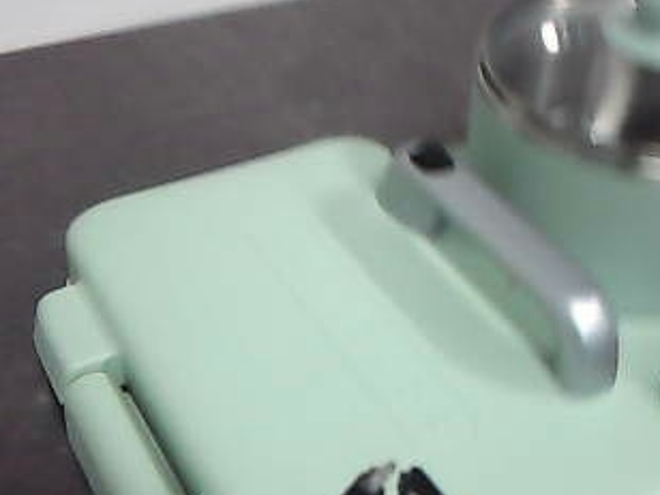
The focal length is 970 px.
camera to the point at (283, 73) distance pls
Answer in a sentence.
It's roughly 71.7 centimeters from the lens.
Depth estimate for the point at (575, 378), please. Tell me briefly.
35.5 centimeters from the camera.
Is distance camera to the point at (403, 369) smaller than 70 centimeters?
yes
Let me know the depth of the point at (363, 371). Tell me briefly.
37.5 centimeters from the camera.
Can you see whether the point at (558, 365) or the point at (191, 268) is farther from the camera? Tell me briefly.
Probably the point at (191, 268).
